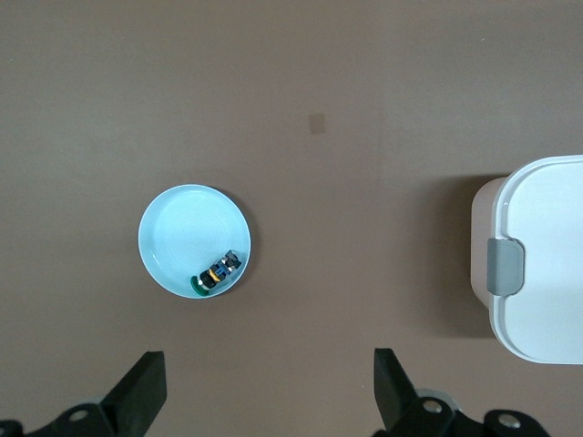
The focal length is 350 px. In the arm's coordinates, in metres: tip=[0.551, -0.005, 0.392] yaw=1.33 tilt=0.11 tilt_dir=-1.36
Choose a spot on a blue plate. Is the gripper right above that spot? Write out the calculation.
Blue plate: at (191, 225)
Spot straight below the gripper: (312, 227)
Error right in the image ≈ -0.196 m
Error up in the image ≈ 0.005 m
Image right, in the arm's axes = (cos(yaw), sin(yaw)) = (cos(1.33), sin(1.33)) = (0.238, 0.971)
Image up, in the arm's axes = (-sin(yaw), cos(yaw)) = (-0.971, 0.238)
Move = error right · image right + error up · image up = -0.196 · (0.238, 0.971) + 0.005 · (-0.971, 0.238) = (-0.052, -0.189) m
Target = tip + move = (0.551, -0.005) + (-0.052, -0.189) = (0.499, -0.194) m
Distance to move = √((-0.052)² + (-0.189)²) = 0.196 m
Lined up (within 0.02 m)? 0.196 ≥ 0.02, so no
